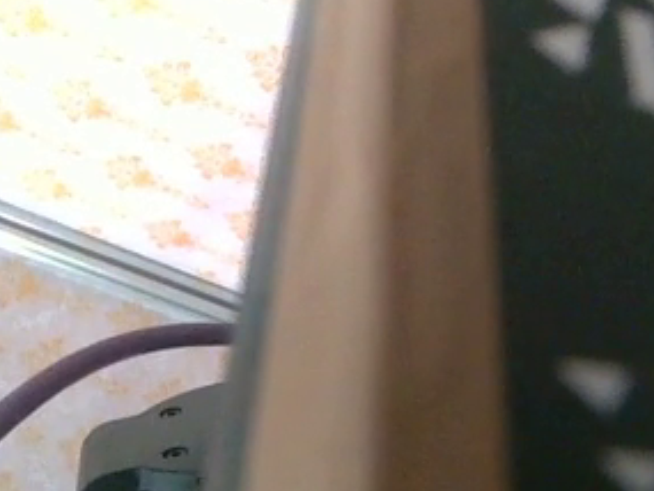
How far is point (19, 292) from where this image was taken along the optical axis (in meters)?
0.934

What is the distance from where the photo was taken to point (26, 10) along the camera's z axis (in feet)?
2.325

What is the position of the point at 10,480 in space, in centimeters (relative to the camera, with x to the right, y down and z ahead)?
(-28.8, 21.7, 85.3)

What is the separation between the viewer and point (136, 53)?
0.722m

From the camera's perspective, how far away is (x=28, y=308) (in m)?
0.931

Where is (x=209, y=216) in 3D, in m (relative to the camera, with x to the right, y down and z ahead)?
(-0.111, -0.027, 0.896)

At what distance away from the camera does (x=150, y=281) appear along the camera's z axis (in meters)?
0.978

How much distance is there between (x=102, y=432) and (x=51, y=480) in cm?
65.7

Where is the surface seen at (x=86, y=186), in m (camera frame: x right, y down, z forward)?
(-0.226, -0.055, 0.892)

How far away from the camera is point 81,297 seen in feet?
3.145

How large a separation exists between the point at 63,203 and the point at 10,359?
0.160 metres

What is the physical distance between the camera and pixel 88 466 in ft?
0.806

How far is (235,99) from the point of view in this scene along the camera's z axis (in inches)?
29.27

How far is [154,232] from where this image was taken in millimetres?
941
